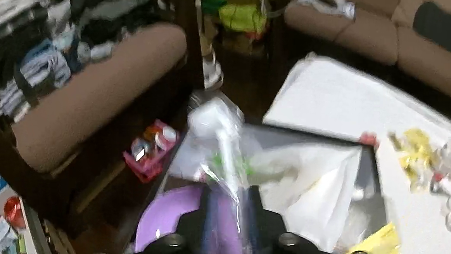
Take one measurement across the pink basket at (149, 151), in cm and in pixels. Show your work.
Real size ≈ 22.7 cm
Opposite edges: (132, 171), (173, 129)
Size in pixels = √((173 − 132)² + (171 − 129)²) = 59 px
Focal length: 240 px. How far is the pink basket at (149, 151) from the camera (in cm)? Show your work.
Distance from the camera = focal length × real size / size in pixels = 240 × 22.7 / 59 = 92.3 cm
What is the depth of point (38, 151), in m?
0.486
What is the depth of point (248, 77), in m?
1.375
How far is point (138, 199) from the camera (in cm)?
83.0
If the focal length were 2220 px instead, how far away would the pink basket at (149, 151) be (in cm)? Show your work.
Distance from the camera = focal length × real size / size in pixels = 2220 × 22.7 / 59 = 854.1 cm
